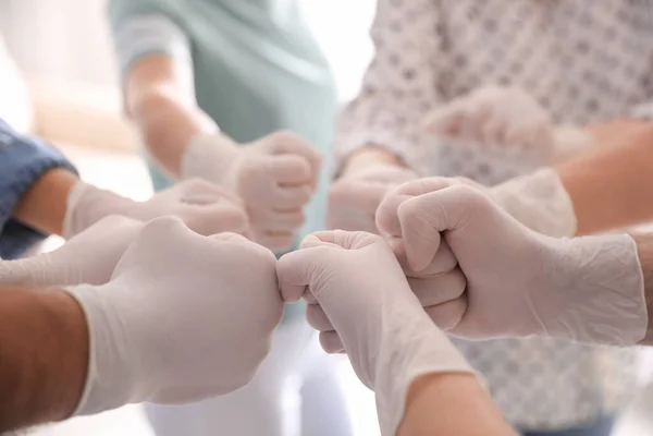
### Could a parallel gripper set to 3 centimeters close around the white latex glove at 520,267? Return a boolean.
False

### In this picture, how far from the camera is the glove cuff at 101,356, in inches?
About 22.6 inches.

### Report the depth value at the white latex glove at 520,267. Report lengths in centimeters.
Depth: 68.8 centimeters.

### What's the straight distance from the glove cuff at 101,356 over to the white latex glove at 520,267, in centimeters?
Approximately 29.5 centimeters.

